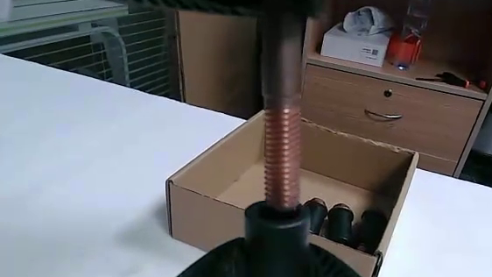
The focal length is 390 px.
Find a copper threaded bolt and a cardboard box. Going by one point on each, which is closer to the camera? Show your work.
Copper threaded bolt: at (283, 26), depth: about 10.1 cm
Cardboard box: at (354, 171), depth: about 37.5 cm
Comparison: 10.1 < 37.5
Answer: copper threaded bolt
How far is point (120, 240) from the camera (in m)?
0.285
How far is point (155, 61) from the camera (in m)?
1.142
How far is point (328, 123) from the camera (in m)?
1.214
